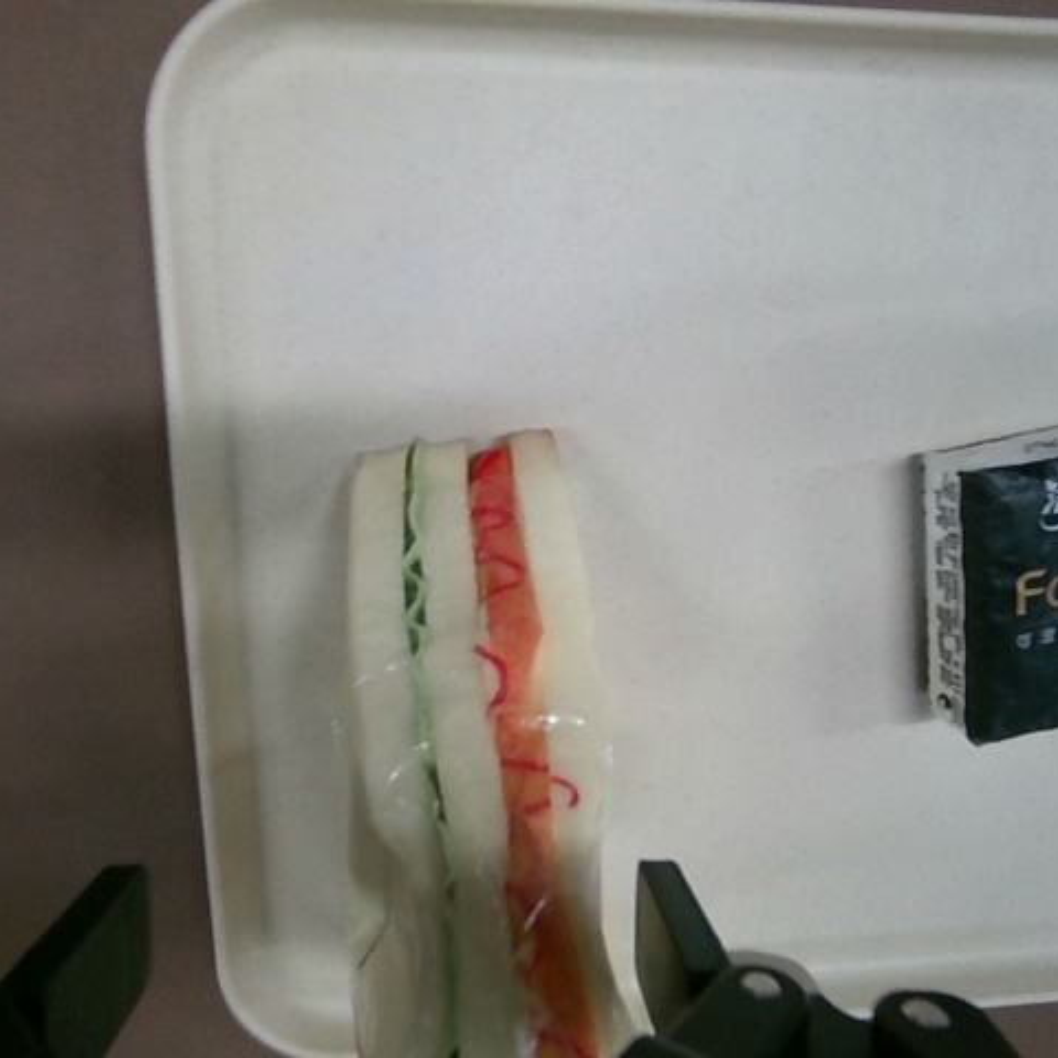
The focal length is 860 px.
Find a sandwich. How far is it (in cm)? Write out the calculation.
Position in the image: (474, 728)
Opposite edges: (350, 764), (603, 741)
Size in pixels = sqrt((603 - 350)**2 + (764 - 741)**2) = 254 px
Actual size ~ 4.7 cm
Distance from the camera = focal length * actual size / size in pixels = 860 * 4.7 / 254 = 15.9 cm
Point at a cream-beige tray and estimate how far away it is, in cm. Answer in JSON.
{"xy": [728, 265], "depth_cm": 20.8}
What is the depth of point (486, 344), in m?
0.205
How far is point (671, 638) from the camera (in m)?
0.229
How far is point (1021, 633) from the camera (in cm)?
21.5
